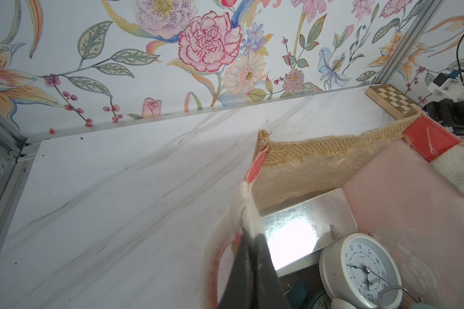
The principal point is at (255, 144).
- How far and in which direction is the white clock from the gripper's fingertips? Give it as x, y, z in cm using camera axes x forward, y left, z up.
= (11.6, -12.1, -8.8)
